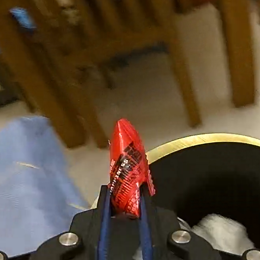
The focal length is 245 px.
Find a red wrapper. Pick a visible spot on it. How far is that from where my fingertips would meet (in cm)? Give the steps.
Where the fingertips would meet: pixel (124, 196), depth ~ 12.9 cm
Red wrapper: pixel (126, 169), depth ~ 12.1 cm
Forward = object depth - fingertip depth = 12.1 - 12.9 = -0.8 cm
Right of the fingertips ~ 0.1 cm
Down from the fingertips ~ -1.7 cm
Total distance = sqrt(forward**2 + right**2 + down**2) = sqrt((-0.8)**2 + 0.1**2 + (-1.7)**2) = 1.9 cm
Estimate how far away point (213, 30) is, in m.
1.36
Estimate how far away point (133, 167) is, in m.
0.12
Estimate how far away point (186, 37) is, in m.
1.41
